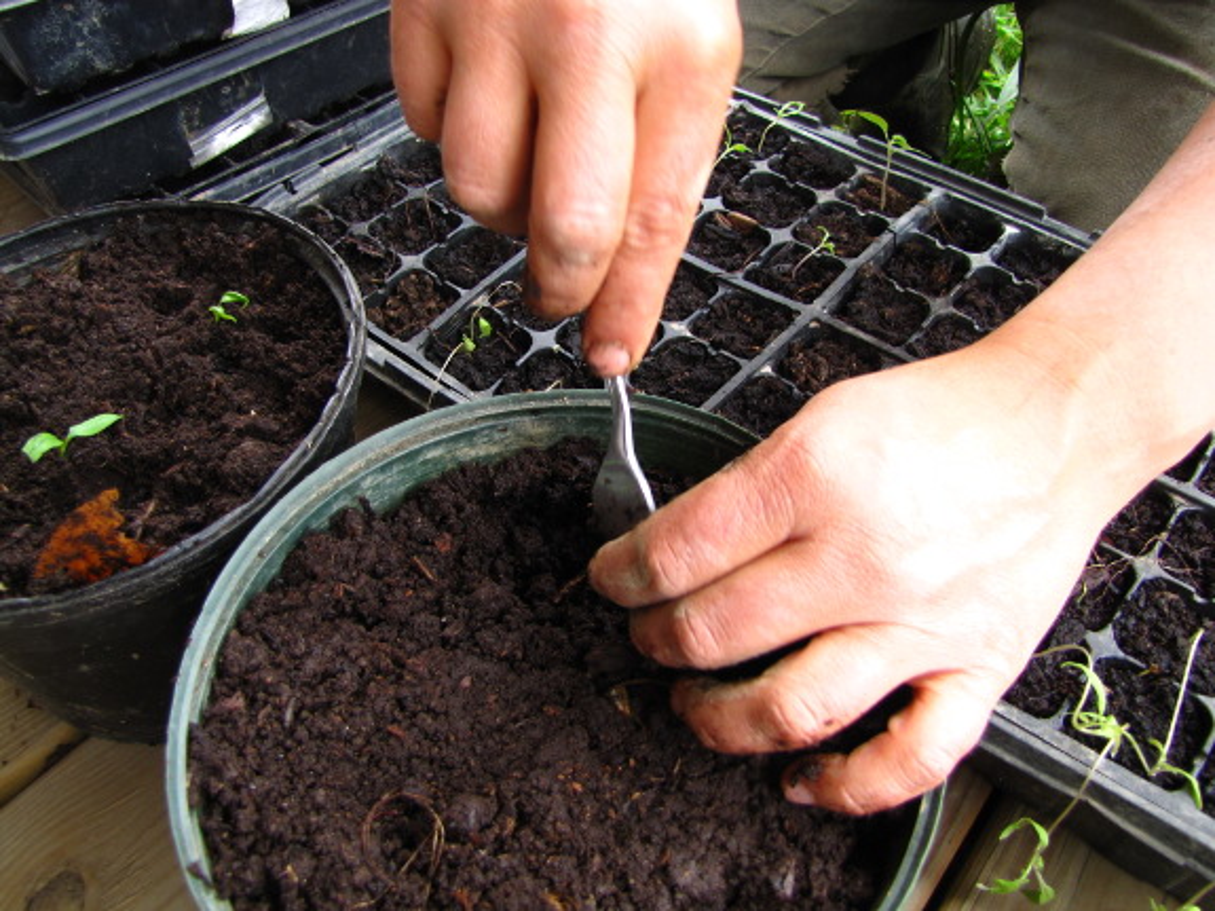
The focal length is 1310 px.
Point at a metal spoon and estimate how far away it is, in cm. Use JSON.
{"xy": [620, 474], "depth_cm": 38.1}
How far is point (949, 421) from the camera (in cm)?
34.9
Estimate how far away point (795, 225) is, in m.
0.62
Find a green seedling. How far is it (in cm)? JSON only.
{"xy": [1112, 742], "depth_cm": 41.7}
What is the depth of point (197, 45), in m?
0.58
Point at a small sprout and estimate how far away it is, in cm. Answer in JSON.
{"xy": [888, 144], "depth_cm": 63.8}
